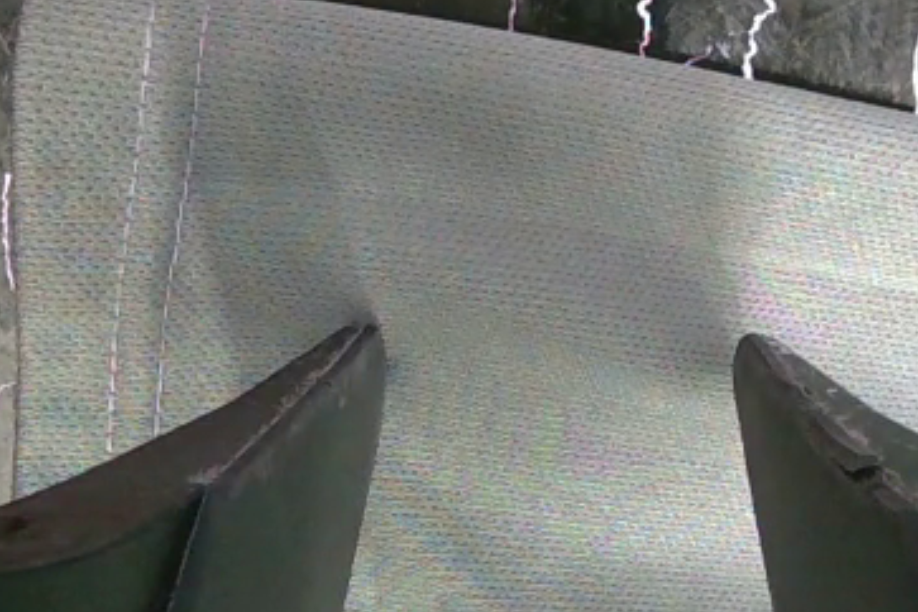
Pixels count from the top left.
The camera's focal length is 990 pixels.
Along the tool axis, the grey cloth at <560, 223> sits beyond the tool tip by 1.5 centimetres.
